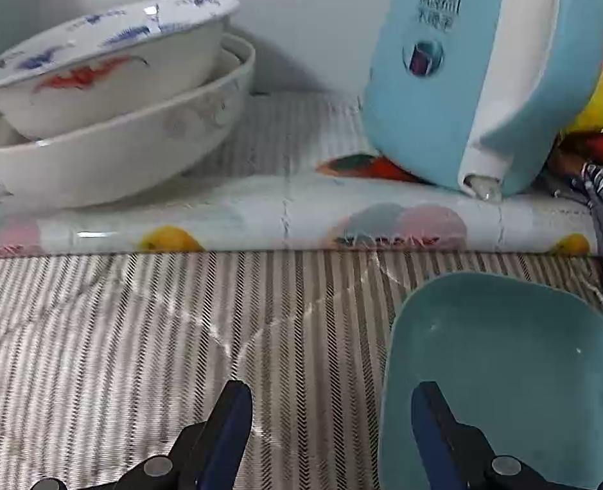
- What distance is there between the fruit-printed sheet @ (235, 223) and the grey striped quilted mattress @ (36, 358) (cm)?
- 13.3 cm.
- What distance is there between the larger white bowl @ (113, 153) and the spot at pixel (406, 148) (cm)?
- 17.6 cm.
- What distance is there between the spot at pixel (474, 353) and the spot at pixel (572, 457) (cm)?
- 7.8 cm.
